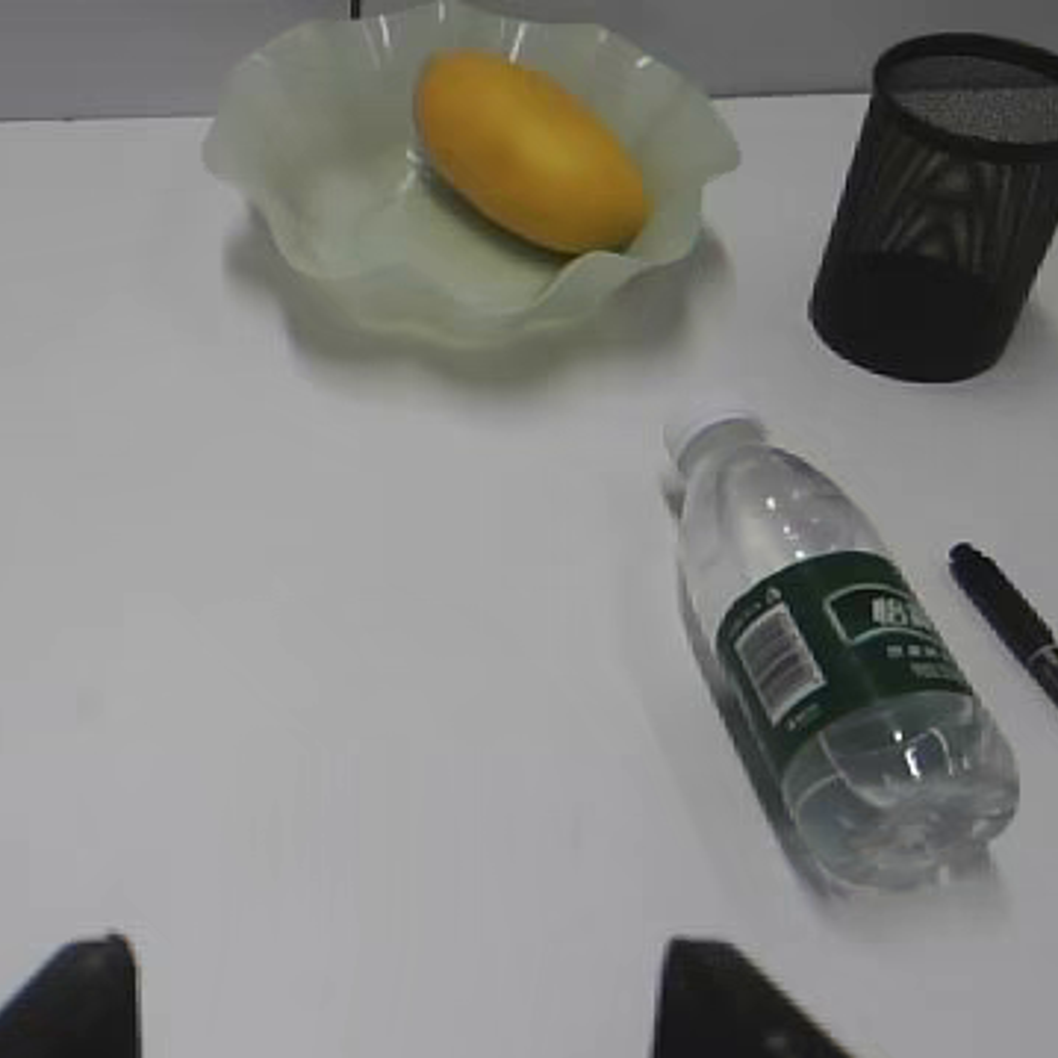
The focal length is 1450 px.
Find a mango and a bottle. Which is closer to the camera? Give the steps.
Mango: at (514, 139), depth ~ 58.2 cm
Bottle: at (894, 767), depth ~ 38.3 cm
Compare the depths: 38.3 < 58.2
Answer: bottle
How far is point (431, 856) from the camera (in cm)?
41.5
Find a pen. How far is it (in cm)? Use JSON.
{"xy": [1012, 617], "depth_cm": 47.5}
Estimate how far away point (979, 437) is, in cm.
54.7
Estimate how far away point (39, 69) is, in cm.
66.1
